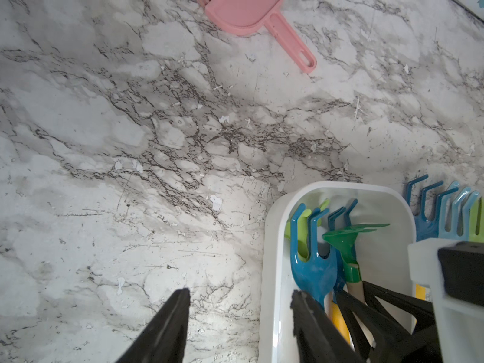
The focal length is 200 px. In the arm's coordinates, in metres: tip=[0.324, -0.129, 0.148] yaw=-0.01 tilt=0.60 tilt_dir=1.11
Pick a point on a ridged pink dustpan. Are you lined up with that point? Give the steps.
Ridged pink dustpan: pixel (240, 17)
Where the gripper would land, going straight down: (204, 241)
Error right in the image ≈ 0.039 m
Error up in the image ≈ 0.238 m
Image right, in the arm's axes = (cos(yaw), sin(yaw)) = (cos(-0.01), sin(-0.01)) = (1.000, -0.010)
Image up, in the arm's axes = (-sin(yaw), cos(yaw)) = (0.010, 1.000)
Move = error right * image right + error up * image up = 0.039 * (1.000, -0.010) + 0.238 * (0.010, 1.000) = (0.041, 0.238) m
New position = tip + move = (0.324, -0.129) + (0.041, 0.238) = (0.365, 0.109) m
Length of the move = sqrt(0.041^2 + 0.238^2) = 0.242 m
Lined up (within 0.02 m)? 0.242 >= 0.02, so no
